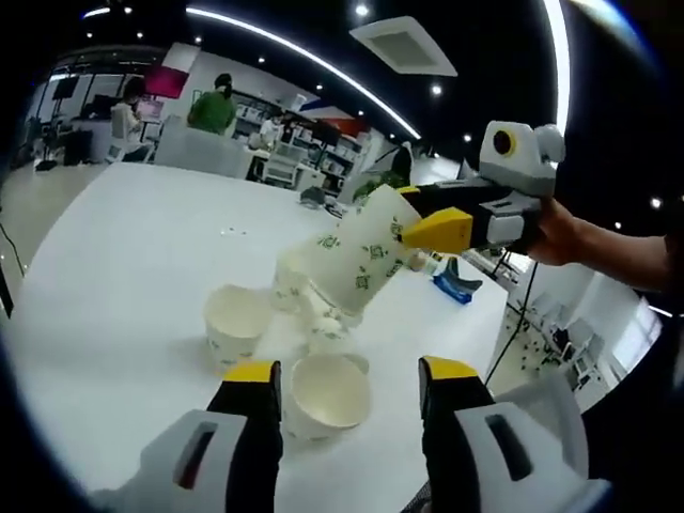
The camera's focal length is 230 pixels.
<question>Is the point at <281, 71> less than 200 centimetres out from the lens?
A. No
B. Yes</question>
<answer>A</answer>
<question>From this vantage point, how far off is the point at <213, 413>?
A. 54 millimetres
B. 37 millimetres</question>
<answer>A</answer>
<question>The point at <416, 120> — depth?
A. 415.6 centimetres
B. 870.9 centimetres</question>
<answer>A</answer>
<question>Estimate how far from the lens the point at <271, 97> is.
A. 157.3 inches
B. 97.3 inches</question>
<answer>A</answer>
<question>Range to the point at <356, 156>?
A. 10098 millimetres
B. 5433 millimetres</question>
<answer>B</answer>
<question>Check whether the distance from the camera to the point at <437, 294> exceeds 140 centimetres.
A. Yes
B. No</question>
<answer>B</answer>
